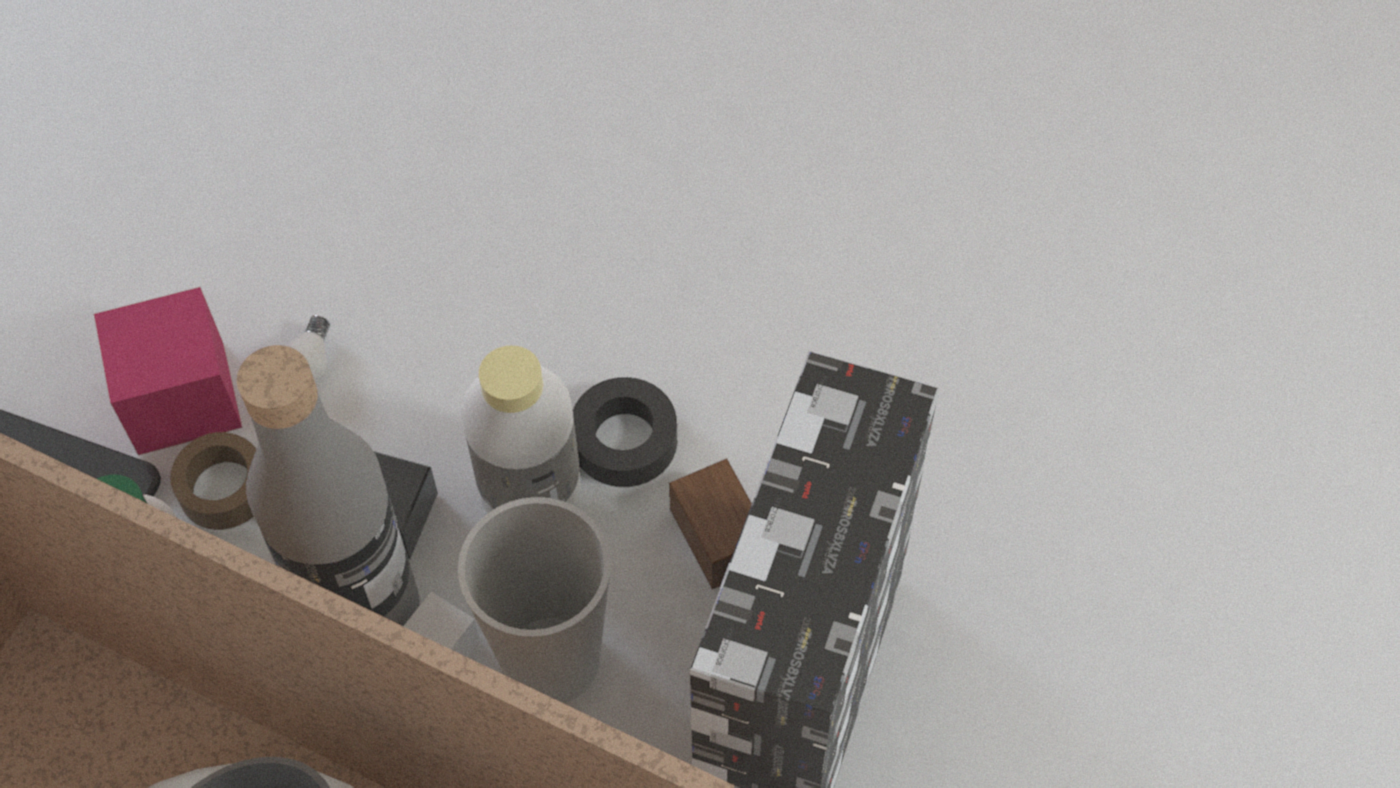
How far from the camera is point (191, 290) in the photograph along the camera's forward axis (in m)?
1.033

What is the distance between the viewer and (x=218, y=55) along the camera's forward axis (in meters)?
1.184

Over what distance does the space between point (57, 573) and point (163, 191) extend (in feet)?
0.980

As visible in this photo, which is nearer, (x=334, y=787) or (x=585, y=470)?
(x=334, y=787)

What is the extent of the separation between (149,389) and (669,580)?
0.925ft

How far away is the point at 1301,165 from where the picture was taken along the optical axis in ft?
3.738

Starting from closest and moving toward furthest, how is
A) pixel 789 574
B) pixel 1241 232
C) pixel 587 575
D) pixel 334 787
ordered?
pixel 789 574 < pixel 334 787 < pixel 587 575 < pixel 1241 232

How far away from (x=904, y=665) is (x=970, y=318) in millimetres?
210

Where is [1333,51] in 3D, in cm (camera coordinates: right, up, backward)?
(38.0, 20.5, -118.1)

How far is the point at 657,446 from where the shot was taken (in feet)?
3.370

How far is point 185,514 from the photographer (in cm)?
102.9

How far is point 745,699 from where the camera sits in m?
0.782

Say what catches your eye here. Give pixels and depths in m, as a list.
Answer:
- block [167, 370]: 1.008 m

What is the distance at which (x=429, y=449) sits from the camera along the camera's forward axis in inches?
41.28

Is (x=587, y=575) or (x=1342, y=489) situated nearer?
(x=587, y=575)

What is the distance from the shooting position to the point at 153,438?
1.038 meters

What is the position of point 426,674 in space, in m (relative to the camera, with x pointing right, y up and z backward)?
(-0.106, -0.109, -0.764)

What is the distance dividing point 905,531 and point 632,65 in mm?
398
